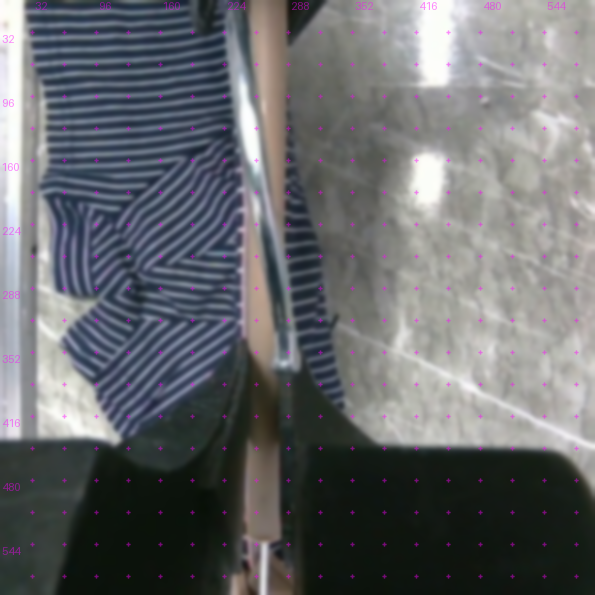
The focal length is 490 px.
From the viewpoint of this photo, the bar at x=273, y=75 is 144 mm away.
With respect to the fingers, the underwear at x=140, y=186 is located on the left.
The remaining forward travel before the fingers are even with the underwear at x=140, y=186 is 142 mm.
